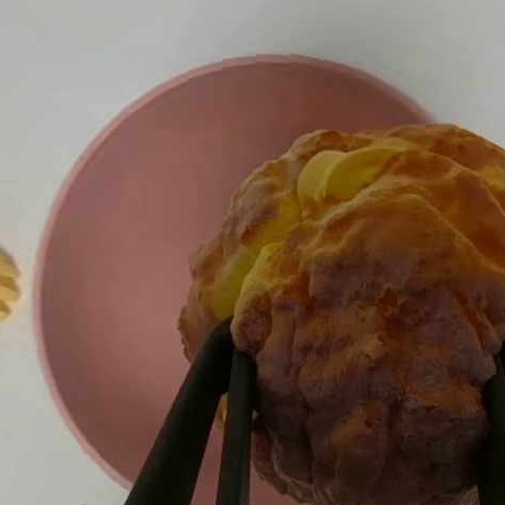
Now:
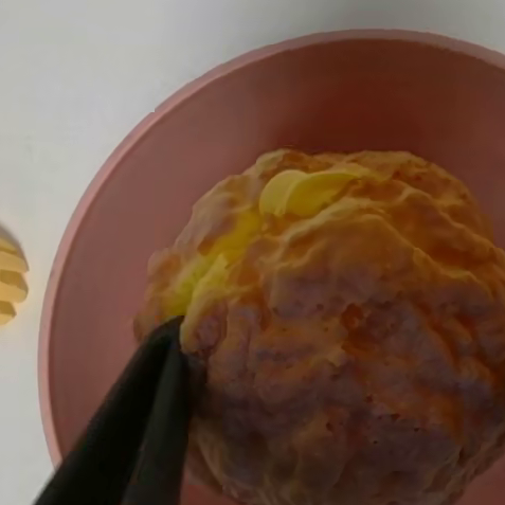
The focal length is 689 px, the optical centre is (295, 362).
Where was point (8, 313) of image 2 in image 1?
[5, 311]
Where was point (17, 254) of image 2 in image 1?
[9, 263]
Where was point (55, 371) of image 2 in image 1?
[45, 317]
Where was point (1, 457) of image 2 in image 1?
[4, 429]
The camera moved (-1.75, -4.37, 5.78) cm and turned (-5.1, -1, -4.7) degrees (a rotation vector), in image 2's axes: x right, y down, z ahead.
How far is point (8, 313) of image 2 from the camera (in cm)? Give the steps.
Match in image 1: (5, 311)
Lens distortion: small
With the camera's turn undone = (5, 311) rotated by (5.1, 1, 4.7) degrees = (23, 226)
Shift in y = 226 - 313 = -87 px
Pixels from centre = 226 - 362 = -136 px
Depth = (focal length * move down - pixels from centre * move ahead) / shift = (689 * (-4.37) - (-136) * 5.78) / (-87) = (-3010.93 - (-786.08)) / (-87) = -2224.85 / (-87) = 25.6 cm
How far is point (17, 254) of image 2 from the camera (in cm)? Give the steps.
Match in image 1: (9, 263)
Lens distortion: small
With the camera's turn undone = (9, 263) rotated by (5.1, 1, 4.7) degrees = (30, 177)
Shift in y = 177 - 254 = -77 px
Pixels from centre = 177 - 362 = -185 px
Depth = (focal length * move down - pixels from centre * move ahead) / shift = (689 * (-4.37) - (-185) * 5.78) / (-77) = (-3010.93 - (-1069.3)) / (-77) = -1941.63 / (-77) = 25.2 cm
